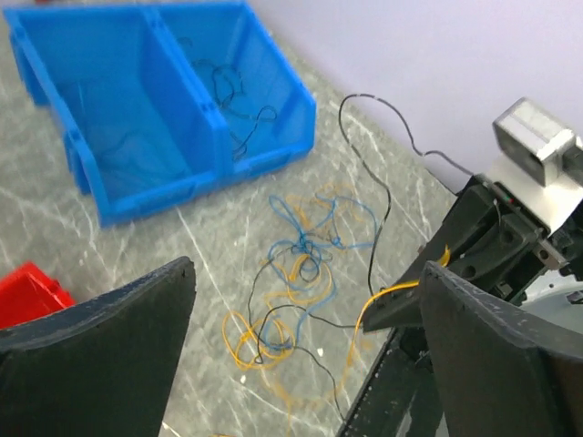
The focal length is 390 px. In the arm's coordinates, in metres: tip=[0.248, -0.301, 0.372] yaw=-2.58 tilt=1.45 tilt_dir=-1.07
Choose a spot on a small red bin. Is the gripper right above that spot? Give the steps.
Small red bin: at (27, 296)
Going straight down, the gripper lands at: (180, 392)
Gap right in the image ≈ -0.161 m
Gap up in the image ≈ 0.068 m
Image right, in the arm's axes = (cos(yaw), sin(yaw)) = (cos(-2.58), sin(-2.58)) = (-0.846, -0.533)
Image up, in the arm's axes = (-sin(yaw), cos(yaw)) = (0.533, -0.846)
Move = gap right * image right + gap up * image up = -0.161 * (-0.846, -0.533) + 0.068 * (0.533, -0.846) = (0.172, 0.028) m
Goal = tip + move = (0.248, -0.301) + (0.172, 0.028) = (0.420, -0.273) m
Length of the move = sqrt(0.172^2 + 0.028^2) = 0.174 m
Lined up (within 0.02 m)? 0.174 >= 0.02, so no
